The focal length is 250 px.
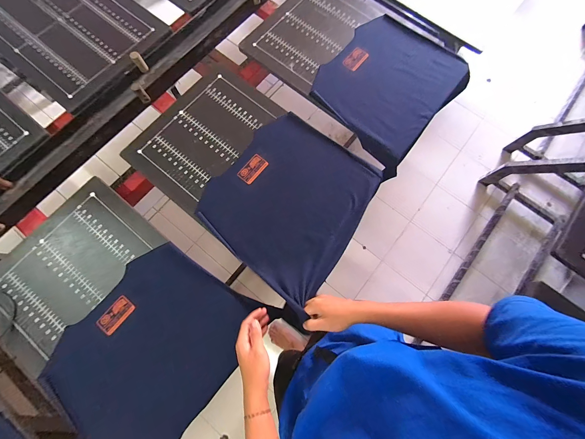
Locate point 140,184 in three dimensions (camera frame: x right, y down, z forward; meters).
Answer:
(-0.451, -0.104, 0.751)

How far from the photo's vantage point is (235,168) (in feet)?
2.286

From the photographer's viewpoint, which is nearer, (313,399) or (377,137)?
(313,399)

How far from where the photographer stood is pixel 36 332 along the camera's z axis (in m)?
0.593

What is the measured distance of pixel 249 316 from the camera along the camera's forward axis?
53.5cm

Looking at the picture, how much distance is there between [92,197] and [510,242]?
2.127 metres

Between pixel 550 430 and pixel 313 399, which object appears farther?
pixel 313 399

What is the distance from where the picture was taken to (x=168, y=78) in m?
0.788

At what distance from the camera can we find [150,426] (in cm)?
58.7

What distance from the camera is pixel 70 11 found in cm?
83.4

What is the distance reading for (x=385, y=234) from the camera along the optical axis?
1566mm

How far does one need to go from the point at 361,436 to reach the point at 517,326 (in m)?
0.236

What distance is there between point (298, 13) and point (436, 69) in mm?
491

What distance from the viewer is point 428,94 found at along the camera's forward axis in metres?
0.762

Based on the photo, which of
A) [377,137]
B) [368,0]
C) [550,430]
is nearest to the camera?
[550,430]

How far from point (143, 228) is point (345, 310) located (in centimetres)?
54.9

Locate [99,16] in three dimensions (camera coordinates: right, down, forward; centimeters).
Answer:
(-63.2, -66.3, 82.7)

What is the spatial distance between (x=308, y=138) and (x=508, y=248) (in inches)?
64.30

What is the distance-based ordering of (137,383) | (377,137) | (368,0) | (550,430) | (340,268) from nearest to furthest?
1. (550,430)
2. (137,383)
3. (377,137)
4. (368,0)
5. (340,268)

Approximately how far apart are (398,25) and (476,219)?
133.8cm

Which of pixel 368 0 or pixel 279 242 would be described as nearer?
pixel 279 242

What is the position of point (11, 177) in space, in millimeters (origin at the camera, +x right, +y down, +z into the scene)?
(-740, -110, 666)

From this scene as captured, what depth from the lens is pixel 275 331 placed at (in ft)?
4.582
